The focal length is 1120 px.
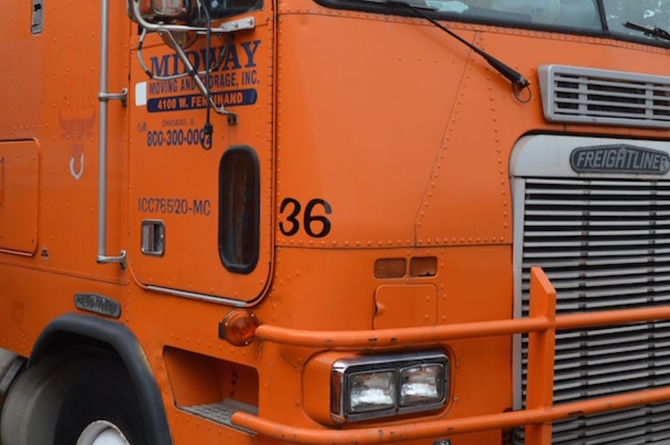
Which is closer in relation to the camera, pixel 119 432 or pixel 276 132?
pixel 276 132

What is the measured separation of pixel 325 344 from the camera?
130 inches

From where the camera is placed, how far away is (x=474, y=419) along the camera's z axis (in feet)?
11.5

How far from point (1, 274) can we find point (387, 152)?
2.67 m

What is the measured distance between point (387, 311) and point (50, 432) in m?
2.19

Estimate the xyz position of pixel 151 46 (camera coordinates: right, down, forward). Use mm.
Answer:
(-701, -672, 4230)

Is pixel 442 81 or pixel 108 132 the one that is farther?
pixel 108 132

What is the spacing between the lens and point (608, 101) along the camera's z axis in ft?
13.3

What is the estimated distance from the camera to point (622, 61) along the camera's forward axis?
13.7 ft

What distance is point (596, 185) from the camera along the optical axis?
13.1 ft

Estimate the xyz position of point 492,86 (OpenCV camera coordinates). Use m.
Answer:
(0.53, -0.46, 3.78)

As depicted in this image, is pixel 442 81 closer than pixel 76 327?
Yes

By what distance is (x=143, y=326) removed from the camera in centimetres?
422

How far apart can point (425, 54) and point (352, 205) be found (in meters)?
0.59

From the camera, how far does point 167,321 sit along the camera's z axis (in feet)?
13.4

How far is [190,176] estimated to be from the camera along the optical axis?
3992 mm

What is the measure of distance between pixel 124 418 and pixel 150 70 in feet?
4.40

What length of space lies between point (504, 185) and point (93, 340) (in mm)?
1889

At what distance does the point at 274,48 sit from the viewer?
11.7 ft

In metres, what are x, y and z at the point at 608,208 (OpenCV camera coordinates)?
(0.97, -0.05, 4.03)

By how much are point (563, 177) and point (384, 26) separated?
841 mm
